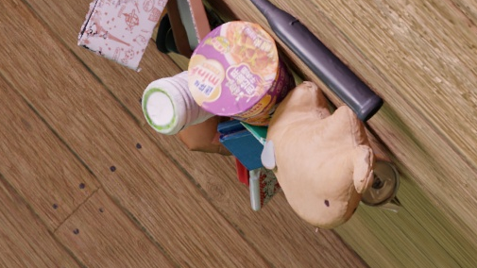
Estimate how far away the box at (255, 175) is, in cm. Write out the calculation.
Edge pixels: (244, 122), (258, 210)
True size ≈ 14.9 cm
Size in the image = √((258 - 244)² + (210 - 122)²) = 89 px
Focal length ≈ 870 px
Distance = focal length · true size / size in the image = 870 · 14.9 / 89 = 145.7 cm
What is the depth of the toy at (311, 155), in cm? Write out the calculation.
Edge pixels: (271, 117), (369, 187)
True size ≈ 12.7 cm
Size in the image = √((369 - 271)² + (187 - 117)²) = 120 px
Distance = focal length · true size / size in the image = 870 · 12.7 / 120 = 92.1 cm
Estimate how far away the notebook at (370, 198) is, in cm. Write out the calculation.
Edge pixels: (249, 172), (400, 175)
True size ≈ 19.8 cm
Size in the image = √((400 - 249)² + (175 - 172)²) = 151 px
Distance = focal length · true size / size in the image = 870 · 19.8 / 151 = 114.1 cm
